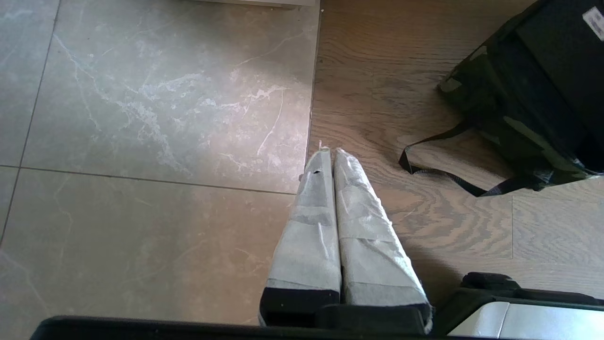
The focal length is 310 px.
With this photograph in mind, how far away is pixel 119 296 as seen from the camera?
1.959 ft

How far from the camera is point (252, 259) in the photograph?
608 mm

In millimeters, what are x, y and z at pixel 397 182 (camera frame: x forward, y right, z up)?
(637, 195, -18)

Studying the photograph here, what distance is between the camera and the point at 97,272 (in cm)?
60.5

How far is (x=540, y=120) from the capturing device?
0.497m

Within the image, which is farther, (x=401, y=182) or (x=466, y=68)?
(x=401, y=182)

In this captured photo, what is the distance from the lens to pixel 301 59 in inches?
26.78

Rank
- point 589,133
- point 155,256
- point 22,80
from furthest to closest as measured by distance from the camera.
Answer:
point 22,80 > point 155,256 > point 589,133

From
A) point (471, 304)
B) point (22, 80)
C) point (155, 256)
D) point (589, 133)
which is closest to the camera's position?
point (471, 304)

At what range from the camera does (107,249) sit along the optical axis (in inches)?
24.06

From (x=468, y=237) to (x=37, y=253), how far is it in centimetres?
87.8

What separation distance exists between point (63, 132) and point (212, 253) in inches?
16.47

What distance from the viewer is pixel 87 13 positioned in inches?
27.44

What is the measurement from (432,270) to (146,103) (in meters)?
0.697

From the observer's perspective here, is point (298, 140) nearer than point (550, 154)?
No

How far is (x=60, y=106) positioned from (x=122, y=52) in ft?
0.585

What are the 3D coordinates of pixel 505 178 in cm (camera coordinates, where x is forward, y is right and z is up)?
(63.6, 42.2, -1.0)

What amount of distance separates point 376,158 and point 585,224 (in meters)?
0.448

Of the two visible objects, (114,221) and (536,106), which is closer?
(536,106)

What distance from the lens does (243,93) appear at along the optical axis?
666 mm

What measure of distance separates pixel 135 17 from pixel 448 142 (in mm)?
757

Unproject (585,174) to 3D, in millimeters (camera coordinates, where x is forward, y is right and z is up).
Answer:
(489, 453, -2)

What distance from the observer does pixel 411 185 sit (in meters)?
0.635
